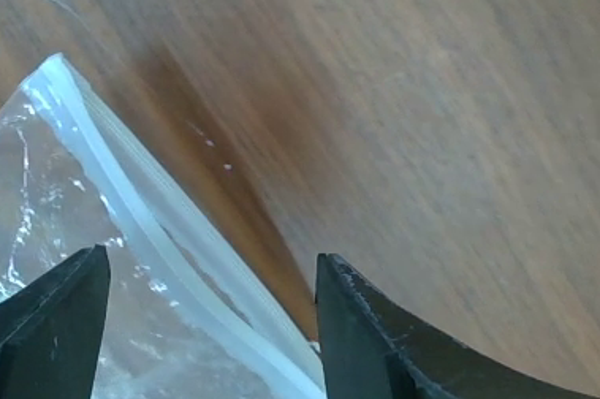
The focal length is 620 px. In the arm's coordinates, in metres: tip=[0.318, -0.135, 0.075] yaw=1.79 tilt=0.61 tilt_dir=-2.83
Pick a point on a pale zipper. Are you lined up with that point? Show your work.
Pale zipper: at (151, 217)
Where the gripper would land if lowered straight down: (227, 201)
Error right in the picture ≈ -0.017 m
Error up in the picture ≈ 0.007 m (measured in the arm's xy plane; from this camera angle, the point appears below the landing spot)
Picture right, in the arm's axes = (cos(yaw), sin(yaw)) = (cos(1.79), sin(1.79)) = (-0.217, 0.976)
Picture up, in the arm's axes = (-sin(yaw), cos(yaw)) = (-0.976, -0.217)
Move = error right × picture right + error up × picture up = -0.017 × (-0.217, 0.976) + 0.007 × (-0.976, -0.217) = (-0.003, -0.018) m
Goal = tip + move = (0.318, -0.135) + (-0.003, -0.018) = (0.315, -0.153) m
Distance to move = √((-0.003)² + (-0.018)²) = 0.018 m
Lined up (within 0.02 m)? 0.018 < 0.02, so yes
